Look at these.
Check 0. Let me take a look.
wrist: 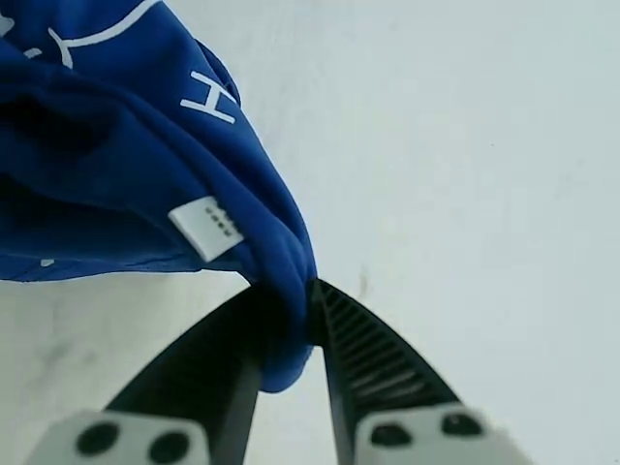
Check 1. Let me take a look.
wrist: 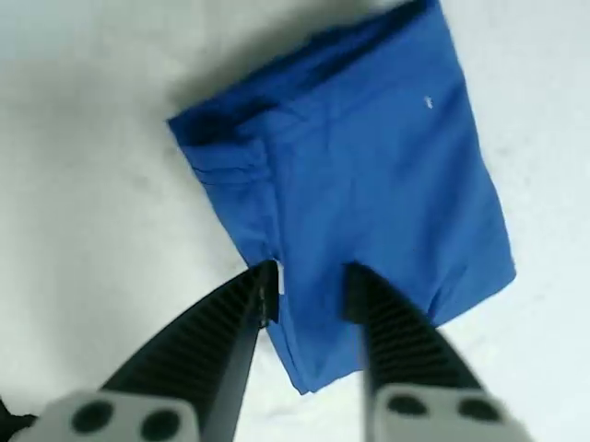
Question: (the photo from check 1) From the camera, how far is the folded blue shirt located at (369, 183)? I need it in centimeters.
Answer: approximately 22.1 centimetres

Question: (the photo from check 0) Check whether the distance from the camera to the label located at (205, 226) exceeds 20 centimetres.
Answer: nope

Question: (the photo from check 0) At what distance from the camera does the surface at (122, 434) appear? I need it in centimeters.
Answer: approximately 7.3 centimetres

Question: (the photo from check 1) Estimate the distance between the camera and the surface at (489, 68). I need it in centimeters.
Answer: approximately 21.7 centimetres

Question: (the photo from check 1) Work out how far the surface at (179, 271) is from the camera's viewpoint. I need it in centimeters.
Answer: approximately 23.7 centimetres

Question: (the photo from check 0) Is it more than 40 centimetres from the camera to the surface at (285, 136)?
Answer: nope

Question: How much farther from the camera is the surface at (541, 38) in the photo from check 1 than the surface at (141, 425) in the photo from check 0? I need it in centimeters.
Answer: 13.9 centimetres

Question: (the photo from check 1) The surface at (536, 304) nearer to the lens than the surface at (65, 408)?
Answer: nope

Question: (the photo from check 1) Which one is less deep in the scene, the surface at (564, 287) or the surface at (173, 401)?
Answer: the surface at (173, 401)

